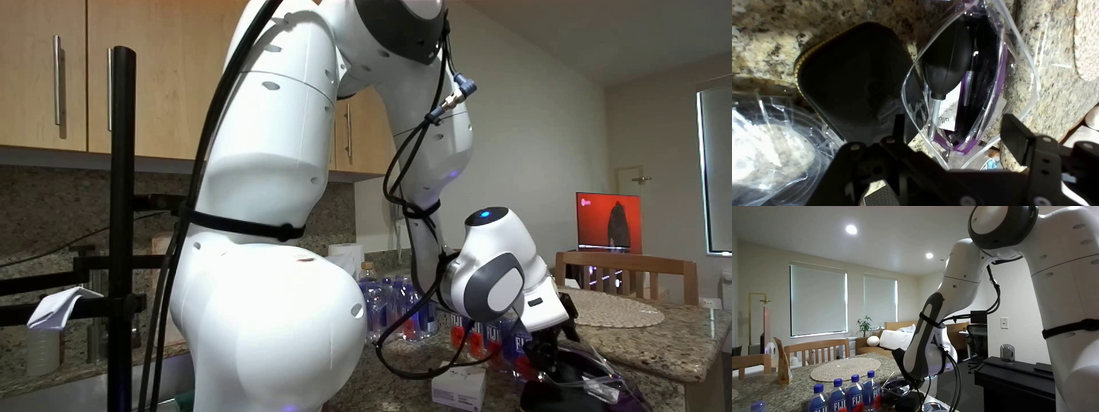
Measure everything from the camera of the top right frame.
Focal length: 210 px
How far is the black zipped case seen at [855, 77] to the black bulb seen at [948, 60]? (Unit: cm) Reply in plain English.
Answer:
The actual distance between the black zipped case seen at [855, 77] and the black bulb seen at [948, 60] is close to 9.6 cm.
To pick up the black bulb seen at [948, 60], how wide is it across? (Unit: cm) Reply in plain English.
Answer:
Edge to edge, the black bulb seen at [948, 60] spans 6.9 cm.
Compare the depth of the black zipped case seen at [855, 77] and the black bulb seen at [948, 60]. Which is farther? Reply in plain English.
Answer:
Measured from the camera, the farther of the black zipped case seen at [855, 77] and the black bulb seen at [948, 60] is the black bulb.
